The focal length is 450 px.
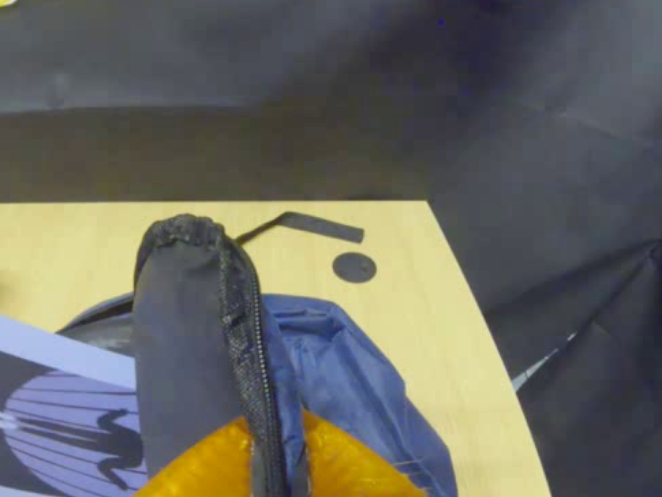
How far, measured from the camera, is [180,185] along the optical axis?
2.097ft

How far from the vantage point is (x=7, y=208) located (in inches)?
24.42

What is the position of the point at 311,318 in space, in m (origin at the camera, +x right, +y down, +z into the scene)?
(-0.018, 0.078, 0.440)

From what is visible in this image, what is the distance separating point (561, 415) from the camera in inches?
33.18

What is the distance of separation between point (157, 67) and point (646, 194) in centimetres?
75.3

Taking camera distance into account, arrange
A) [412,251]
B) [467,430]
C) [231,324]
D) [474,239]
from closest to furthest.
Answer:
[231,324] → [467,430] → [412,251] → [474,239]

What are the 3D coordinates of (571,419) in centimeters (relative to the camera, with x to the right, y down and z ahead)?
(54.1, 41.4, 82.1)

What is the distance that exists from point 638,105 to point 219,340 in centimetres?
66.5

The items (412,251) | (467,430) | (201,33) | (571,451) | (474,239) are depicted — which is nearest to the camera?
(467,430)

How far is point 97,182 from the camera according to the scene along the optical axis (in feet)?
2.026

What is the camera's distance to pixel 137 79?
502 millimetres

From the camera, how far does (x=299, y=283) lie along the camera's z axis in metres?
0.554

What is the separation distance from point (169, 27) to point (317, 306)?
1.346 ft

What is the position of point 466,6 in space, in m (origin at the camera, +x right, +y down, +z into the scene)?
(0.172, -0.329, 0.455)

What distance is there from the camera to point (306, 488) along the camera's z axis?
9.6 cm

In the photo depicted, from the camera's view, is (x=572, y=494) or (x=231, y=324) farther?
(x=572, y=494)

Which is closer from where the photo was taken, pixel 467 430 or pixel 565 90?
pixel 467 430

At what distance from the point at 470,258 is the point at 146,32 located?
61.6cm

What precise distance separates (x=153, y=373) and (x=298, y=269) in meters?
0.416

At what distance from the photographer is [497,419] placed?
1.384 feet

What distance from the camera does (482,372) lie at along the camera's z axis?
47.1cm

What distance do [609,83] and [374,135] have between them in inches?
13.95

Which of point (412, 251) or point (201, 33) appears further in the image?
point (412, 251)
